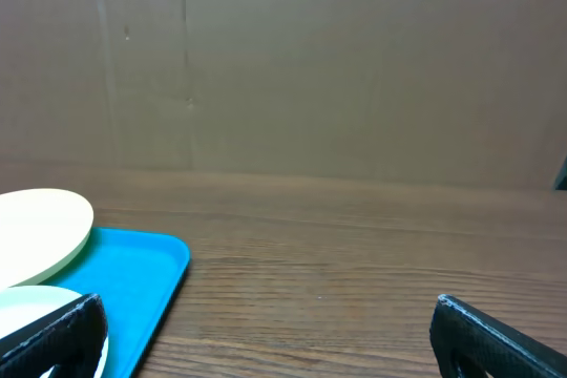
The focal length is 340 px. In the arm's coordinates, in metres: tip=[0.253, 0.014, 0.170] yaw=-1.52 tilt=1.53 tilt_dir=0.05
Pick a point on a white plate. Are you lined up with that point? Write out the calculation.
White plate: at (9, 239)
Going straight down, the gripper lands: below the image
Error right in the image ≈ -0.302 m
Error up in the image ≈ 0.260 m
Image right, in the arm's axes = (cos(yaw), sin(yaw)) = (cos(-1.52), sin(-1.52)) = (0.051, -0.999)
Image up, in the arm's axes = (-sin(yaw), cos(yaw)) = (0.999, 0.051)
Move = error right × image right + error up × image up = -0.302 × (0.051, -0.999) + 0.260 × (0.999, 0.051) = (0.244, 0.315) m
Target = tip + move = (0.253, 0.014) + (0.244, 0.315) = (0.497, 0.329) m
Length of the move = √(0.244² + 0.315²) = 0.398 m
Lined up (within 0.02 m)? 0.398 ≥ 0.02, so no
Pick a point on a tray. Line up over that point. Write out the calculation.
Tray: at (128, 266)
Going straight down, the gripper lands: below the image
Error right in the image ≈ -0.150 m
Error up in the image ≈ 0.228 m
Image right, in the arm's axes = (cos(yaw), sin(yaw)) = (cos(-1.52), sin(-1.52)) = (0.051, -0.999)
Image up, in the arm's axes = (-sin(yaw), cos(yaw)) = (0.999, 0.051)
Move = error right × image right + error up × image up = -0.150 × (0.051, -0.999) + 0.228 × (0.999, 0.051) = (0.220, 0.161) m
Target = tip + move = (0.253, 0.014) + (0.220, 0.161) = (0.473, 0.175) m
Length of the move = √(0.220² + 0.161²) = 0.273 m
Lined up already (within 0.02 m)? 0.273 ≥ 0.02, so no
